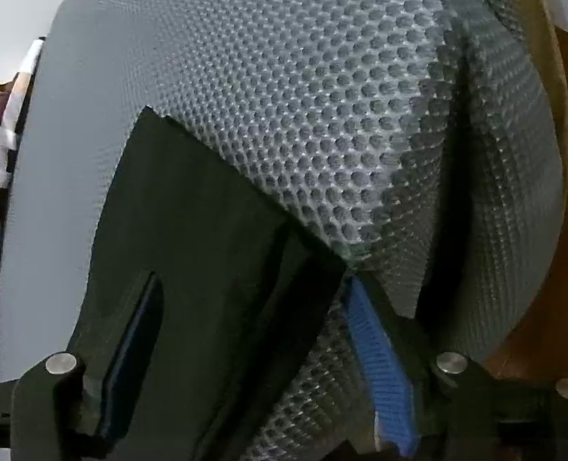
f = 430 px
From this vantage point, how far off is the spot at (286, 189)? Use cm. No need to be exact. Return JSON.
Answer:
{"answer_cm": 13}
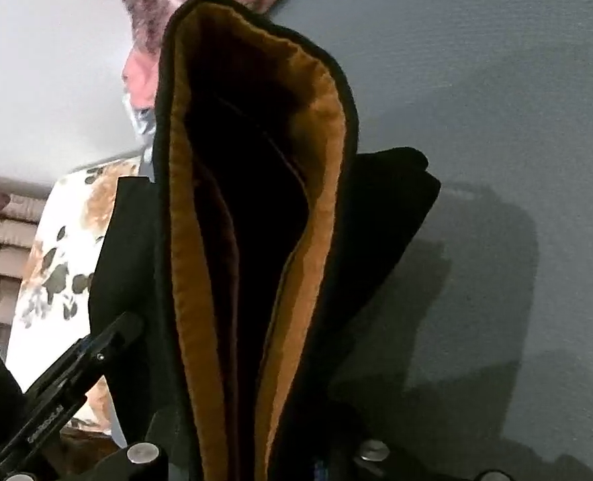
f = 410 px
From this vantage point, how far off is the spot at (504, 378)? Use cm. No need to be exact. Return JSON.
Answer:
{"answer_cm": 12}
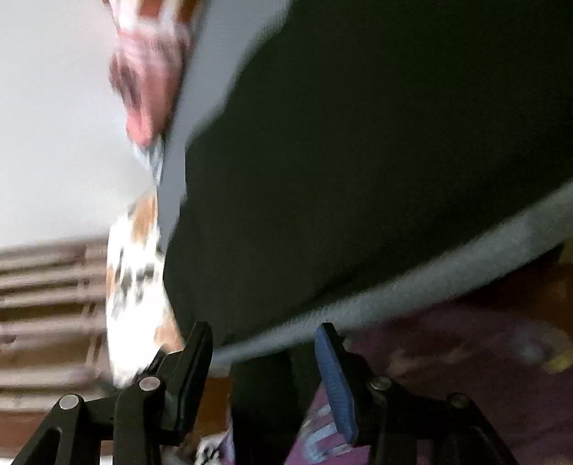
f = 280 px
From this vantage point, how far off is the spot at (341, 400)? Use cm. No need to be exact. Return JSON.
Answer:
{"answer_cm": 7}
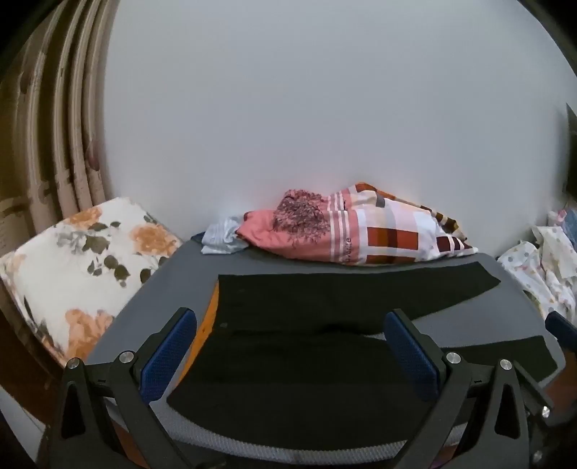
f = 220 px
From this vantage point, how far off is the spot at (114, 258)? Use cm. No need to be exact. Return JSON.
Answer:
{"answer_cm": 47}
